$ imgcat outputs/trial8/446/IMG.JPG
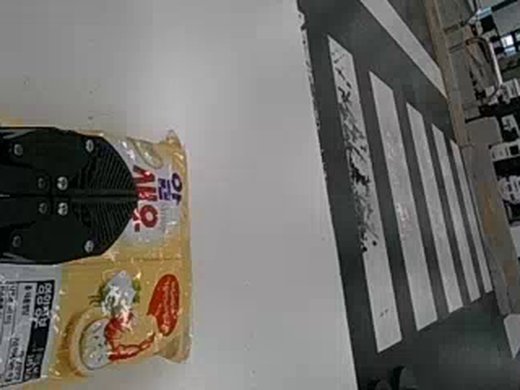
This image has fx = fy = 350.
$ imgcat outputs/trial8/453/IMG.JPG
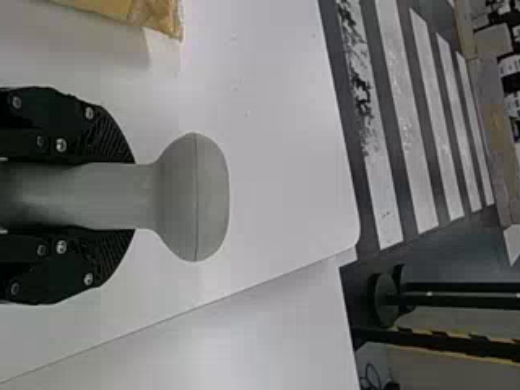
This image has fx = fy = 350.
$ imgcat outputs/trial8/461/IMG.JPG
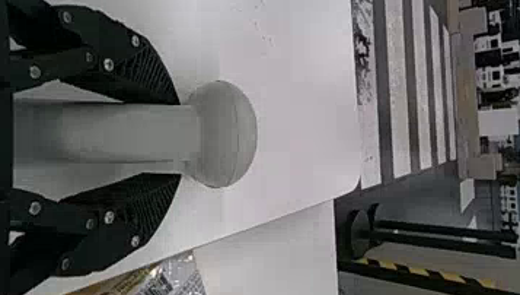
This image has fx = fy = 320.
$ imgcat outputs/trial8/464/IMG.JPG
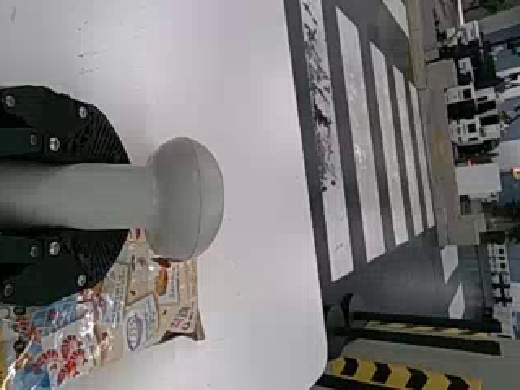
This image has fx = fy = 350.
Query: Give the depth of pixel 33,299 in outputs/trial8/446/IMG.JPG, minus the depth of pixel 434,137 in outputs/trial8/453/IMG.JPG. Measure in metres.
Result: -3.43 m.
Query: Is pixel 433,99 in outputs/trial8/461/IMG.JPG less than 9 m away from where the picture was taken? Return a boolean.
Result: True
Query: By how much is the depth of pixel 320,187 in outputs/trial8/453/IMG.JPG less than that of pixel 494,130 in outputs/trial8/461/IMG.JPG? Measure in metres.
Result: 6.50 m.
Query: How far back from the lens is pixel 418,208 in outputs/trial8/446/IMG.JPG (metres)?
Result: 3.44 m.
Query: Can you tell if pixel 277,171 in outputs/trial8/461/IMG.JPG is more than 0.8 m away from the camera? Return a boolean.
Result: False
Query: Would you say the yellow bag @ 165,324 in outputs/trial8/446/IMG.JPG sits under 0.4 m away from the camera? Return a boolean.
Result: True
